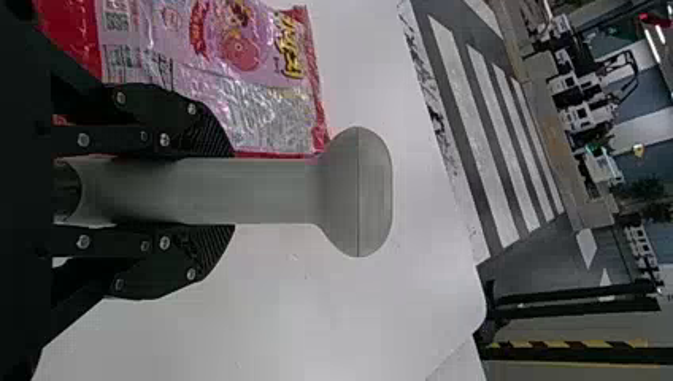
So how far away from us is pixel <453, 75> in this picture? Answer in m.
3.284 m
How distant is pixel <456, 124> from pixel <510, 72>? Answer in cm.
331.6 cm
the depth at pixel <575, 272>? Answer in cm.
479.7 cm
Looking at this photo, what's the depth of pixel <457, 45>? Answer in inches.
145.9 in
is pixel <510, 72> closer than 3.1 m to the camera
no
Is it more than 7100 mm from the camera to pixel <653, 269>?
yes
